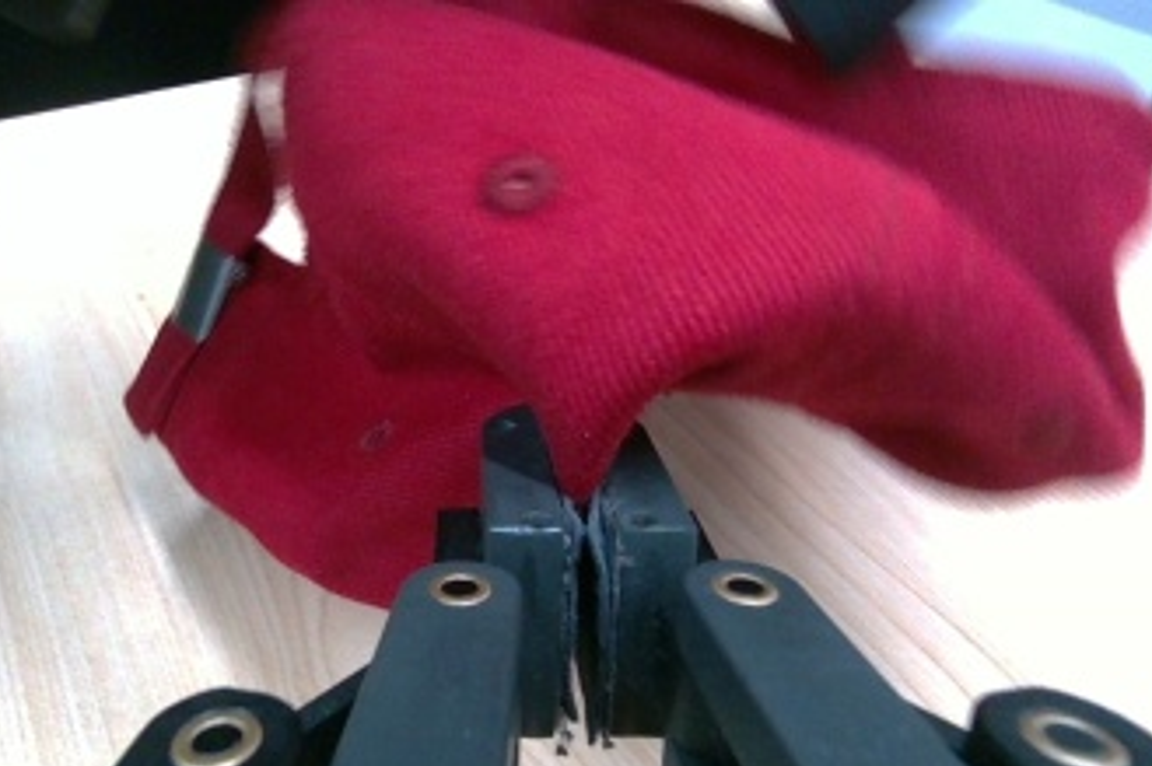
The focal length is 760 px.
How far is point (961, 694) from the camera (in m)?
0.18
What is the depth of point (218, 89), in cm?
38.9
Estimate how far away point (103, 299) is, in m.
0.27
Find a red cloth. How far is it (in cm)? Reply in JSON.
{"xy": [632, 215], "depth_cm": 8.2}
